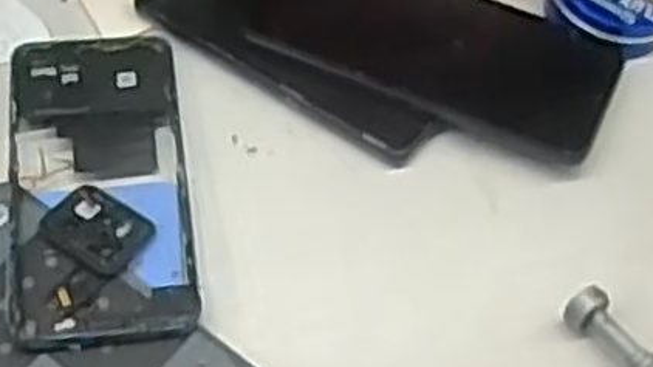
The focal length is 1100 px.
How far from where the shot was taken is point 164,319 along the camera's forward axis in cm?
42.5

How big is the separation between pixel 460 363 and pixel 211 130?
15.3 cm

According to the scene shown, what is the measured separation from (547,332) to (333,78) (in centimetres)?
15.2

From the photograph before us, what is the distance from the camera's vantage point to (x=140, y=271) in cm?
44.2

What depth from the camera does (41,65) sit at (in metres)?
0.51

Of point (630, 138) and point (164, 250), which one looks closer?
point (164, 250)

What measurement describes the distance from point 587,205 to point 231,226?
0.498 feet

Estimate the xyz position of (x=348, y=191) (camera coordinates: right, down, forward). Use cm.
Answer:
(1.0, 0.3, 48.4)

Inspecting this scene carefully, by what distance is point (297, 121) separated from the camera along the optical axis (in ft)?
1.64

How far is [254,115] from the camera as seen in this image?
502 mm

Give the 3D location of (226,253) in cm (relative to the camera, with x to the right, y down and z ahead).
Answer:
(-4.2, 2.9, 45.9)

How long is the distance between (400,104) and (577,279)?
112mm

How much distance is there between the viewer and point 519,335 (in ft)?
1.45

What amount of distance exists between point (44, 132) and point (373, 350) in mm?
175

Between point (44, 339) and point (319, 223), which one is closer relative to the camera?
point (44, 339)

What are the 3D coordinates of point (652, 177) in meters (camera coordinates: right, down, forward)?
(0.141, -0.003, 0.488)

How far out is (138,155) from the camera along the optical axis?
1.580ft

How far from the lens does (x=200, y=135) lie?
0.49m

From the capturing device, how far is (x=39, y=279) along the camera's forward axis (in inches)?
17.22

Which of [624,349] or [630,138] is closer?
[624,349]

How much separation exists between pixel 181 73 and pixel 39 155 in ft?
0.26
